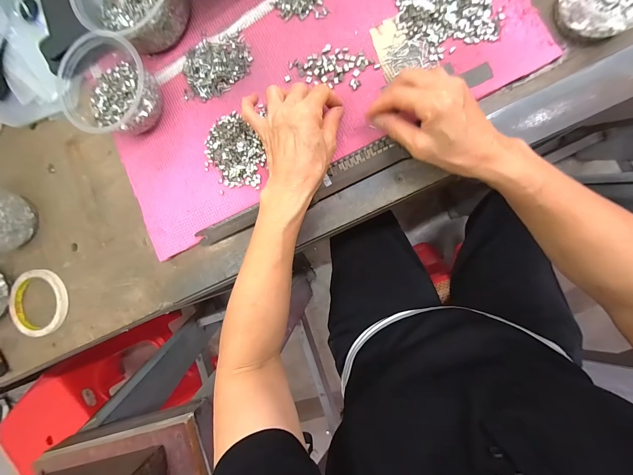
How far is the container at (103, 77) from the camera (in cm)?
35.2
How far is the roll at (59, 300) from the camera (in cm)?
41.9
